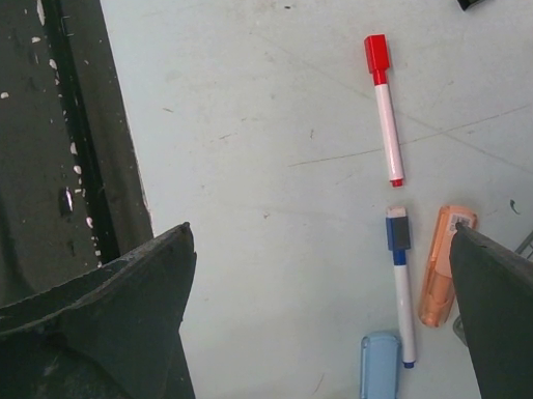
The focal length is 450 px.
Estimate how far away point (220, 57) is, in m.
0.30
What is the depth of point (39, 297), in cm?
8.7
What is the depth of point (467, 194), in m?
0.33
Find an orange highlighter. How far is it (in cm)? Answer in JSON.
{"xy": [437, 300], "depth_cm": 30.7}
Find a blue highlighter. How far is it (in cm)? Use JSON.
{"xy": [379, 386], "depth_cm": 29.4}
